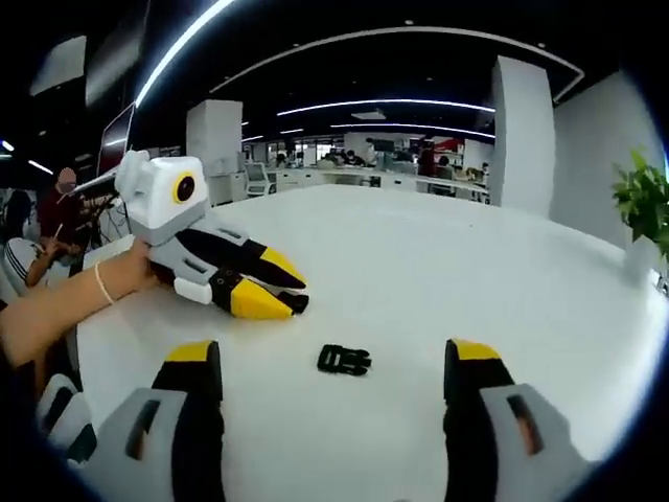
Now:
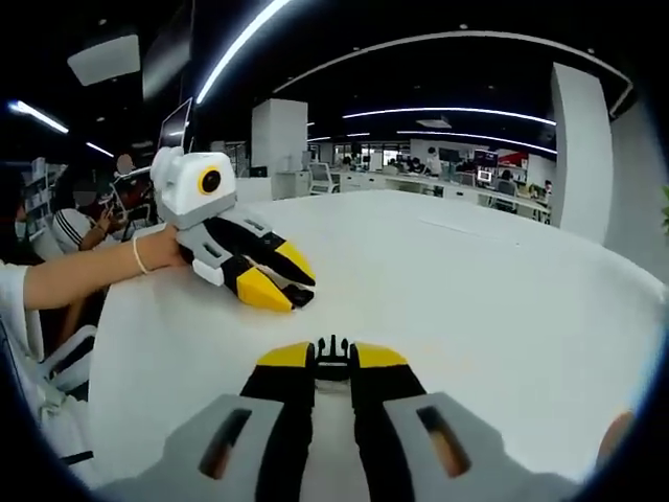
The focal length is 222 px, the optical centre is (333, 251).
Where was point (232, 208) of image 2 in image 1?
[203, 217]
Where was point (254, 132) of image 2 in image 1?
[189, 135]
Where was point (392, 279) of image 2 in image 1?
[369, 272]
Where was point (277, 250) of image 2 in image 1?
[262, 257]
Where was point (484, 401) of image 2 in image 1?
hidden
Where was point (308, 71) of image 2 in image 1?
[245, 70]
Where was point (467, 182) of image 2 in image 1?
[405, 170]
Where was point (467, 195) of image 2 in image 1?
[405, 182]
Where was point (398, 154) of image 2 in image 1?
[332, 148]
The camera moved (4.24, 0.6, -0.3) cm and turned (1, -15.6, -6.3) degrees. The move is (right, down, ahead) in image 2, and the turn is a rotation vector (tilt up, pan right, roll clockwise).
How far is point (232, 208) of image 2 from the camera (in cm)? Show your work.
In image 1: (203, 217)
Lens distortion: too large to triangulate
Depth ≈ 23.2 cm
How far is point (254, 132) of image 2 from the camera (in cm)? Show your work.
In image 1: (189, 135)
Lens distortion: too large to triangulate
Depth ≈ 441.7 cm
